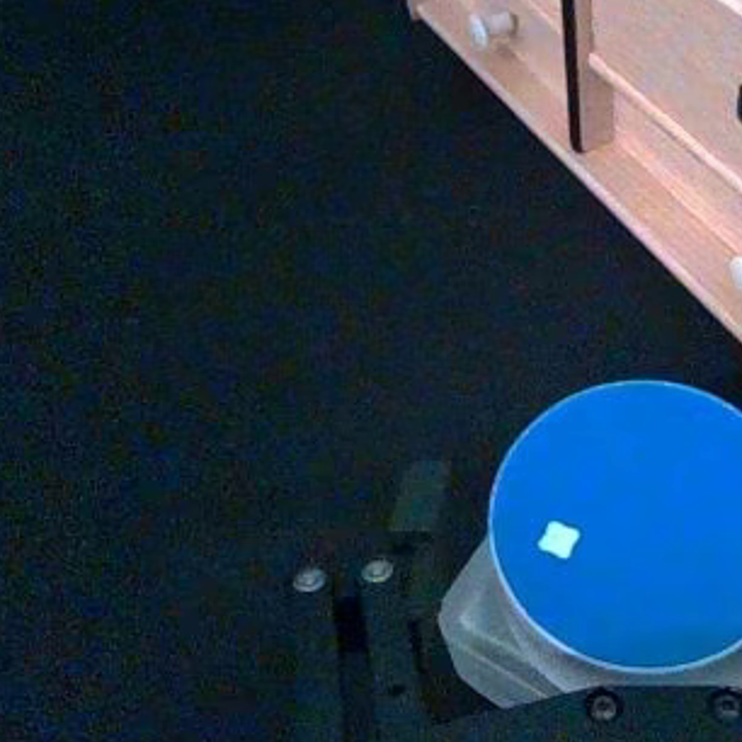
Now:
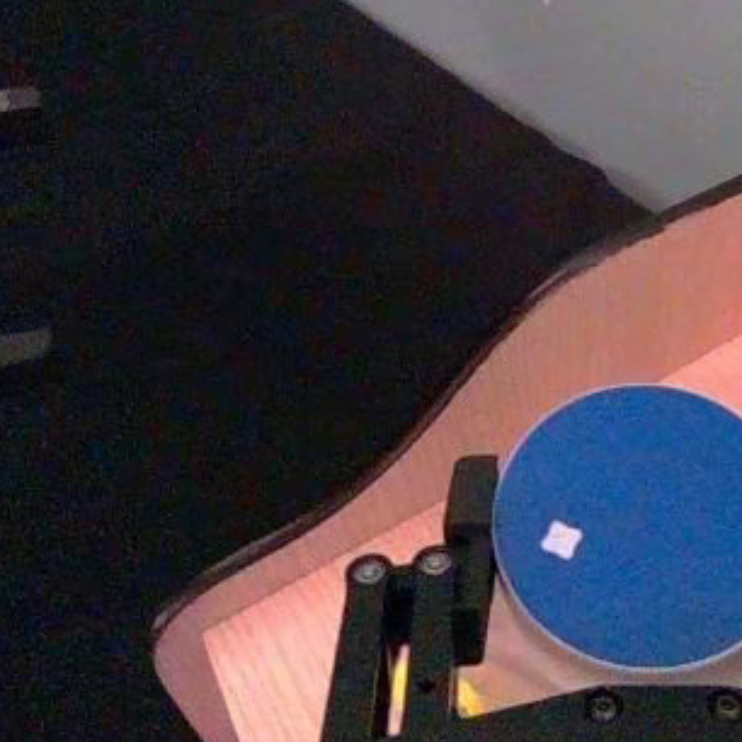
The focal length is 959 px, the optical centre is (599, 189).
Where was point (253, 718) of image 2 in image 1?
out of view
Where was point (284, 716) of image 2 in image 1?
out of view
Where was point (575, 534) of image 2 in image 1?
moved
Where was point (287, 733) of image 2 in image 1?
out of view
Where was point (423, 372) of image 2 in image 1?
out of view
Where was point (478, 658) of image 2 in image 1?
on the gripper
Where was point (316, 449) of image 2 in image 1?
out of view
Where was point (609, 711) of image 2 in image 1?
on the gripper
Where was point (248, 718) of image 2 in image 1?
out of view
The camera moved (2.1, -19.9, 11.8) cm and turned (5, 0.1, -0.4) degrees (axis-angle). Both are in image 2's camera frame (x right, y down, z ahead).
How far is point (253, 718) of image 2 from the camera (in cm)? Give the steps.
Match in image 1: out of view, so can't triangulate
Estimated depth ≈ 19.4 cm
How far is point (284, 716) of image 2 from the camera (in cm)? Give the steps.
Match in image 1: out of view, so can't triangulate
Estimated depth ≈ 19.4 cm
